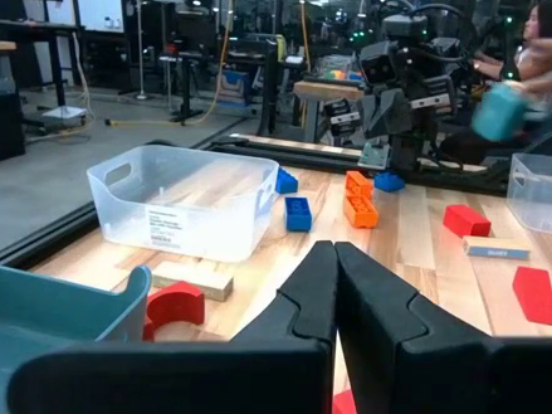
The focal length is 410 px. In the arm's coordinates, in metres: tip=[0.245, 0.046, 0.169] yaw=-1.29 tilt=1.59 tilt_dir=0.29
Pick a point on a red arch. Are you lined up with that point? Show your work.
Red arch: at (176, 307)
Spot straight below the gripper: below the picture
Offset right in the picture: about -0.099 m
Offset up in the picture: about 0.185 m
Picture right, in the arm's axes = (cos(yaw), sin(yaw)) = (cos(-1.29), sin(-1.29)) = (0.277, -0.961)
Picture up, in the arm's axes = (-sin(yaw), cos(yaw)) = (0.961, 0.277)
Move = offset right * picture right + offset up * picture up = -0.099 * (0.277, -0.961) + 0.185 * (0.961, 0.277) = (0.150, 0.146) m
Target = tip + move = (0.245, 0.046) + (0.150, 0.146) = (0.395, 0.192) m
Distance to move = sqrt(0.150^2 + 0.146^2) = 0.209 m
Lined up (within 0.02 m)? 0.209 >= 0.02, so no
